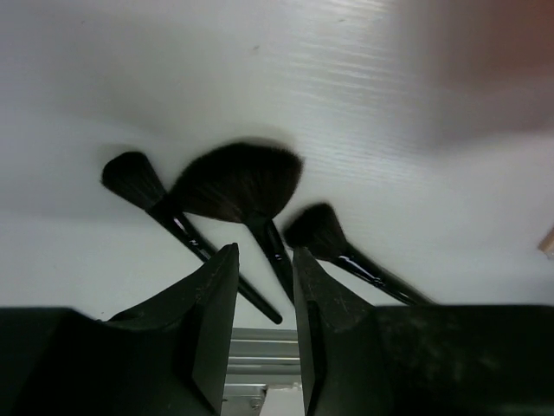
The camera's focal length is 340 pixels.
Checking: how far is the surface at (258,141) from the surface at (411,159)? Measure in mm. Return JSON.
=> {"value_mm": 91}
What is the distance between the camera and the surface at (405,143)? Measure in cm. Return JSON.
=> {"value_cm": 19.2}
